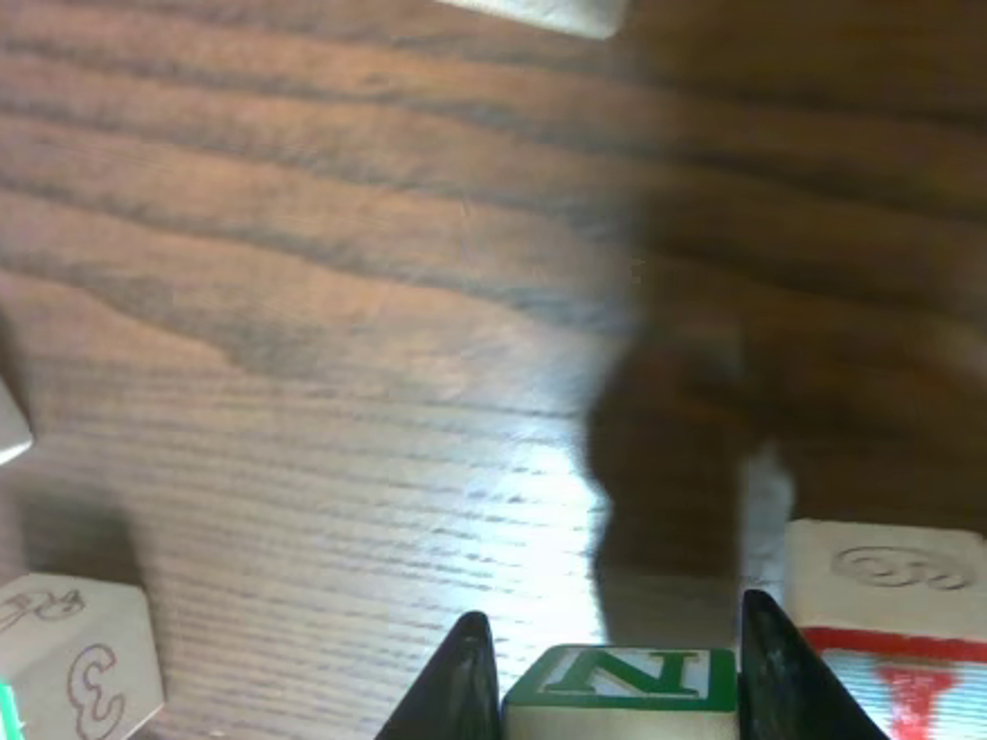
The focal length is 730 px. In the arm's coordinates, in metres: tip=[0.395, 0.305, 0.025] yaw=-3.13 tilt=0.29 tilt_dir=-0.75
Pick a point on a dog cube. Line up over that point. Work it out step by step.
Dog cube: at (907, 615)
Where the gripper would land: (596, 669)
Error right in the picture ≈ 0.038 m
Error up in the picture ≈ 0.009 m
Picture right, in the arm's axes = (cos(yaw), sin(yaw)) = (cos(-3.13), sin(-3.13)) = (-1.000, -0.012)
Picture up, in the arm's axes = (-sin(yaw), cos(yaw)) = (0.012, -1.000)
Move = error right · picture right + error up · picture up = 0.038 · (-1.000, -0.012) + 0.009 · (0.012, -1.000) = (-0.038, -0.009) m
Goal = tip + move = (0.395, 0.305) + (-0.038, -0.009) = (0.357, 0.296) m
Length of the move = √((-0.038)² + (-0.009)²) = 0.039 m
Lined up already (within 0.02 m)? 0.039 ≥ 0.02, so no
